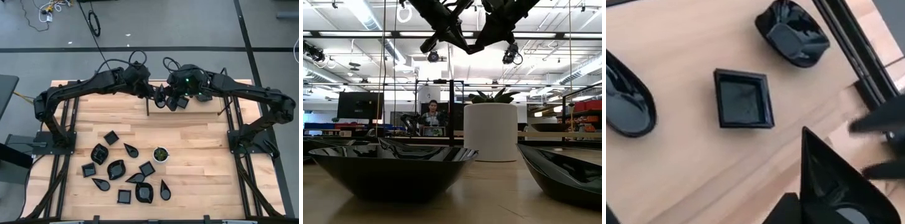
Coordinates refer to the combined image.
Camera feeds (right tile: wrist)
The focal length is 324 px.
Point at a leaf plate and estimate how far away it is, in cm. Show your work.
Location: (792, 32)
Endpoints: (767, 7), (818, 59)
Size in the image = √((818 - 767)² + (59 - 7)²) = 73 px
True size ≈ 9.0 cm
Depth = focal length · true size / size in the image = 324 · 9.0 / 73 = 39.9 cm
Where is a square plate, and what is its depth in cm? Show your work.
Location: (742, 99)
Endpoints: (744, 72), (744, 128)
Size in the image = 128 - 72 = 56 px
True size ≈ 6.2 cm
Depth = focal length · true size / size in the image = 324 · 6.2 / 56 = 35.9 cm
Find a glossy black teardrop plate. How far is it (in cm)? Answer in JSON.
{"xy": [841, 193], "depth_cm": 11.2}
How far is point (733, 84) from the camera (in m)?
0.348
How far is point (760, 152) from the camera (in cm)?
41.6
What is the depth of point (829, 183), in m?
0.110
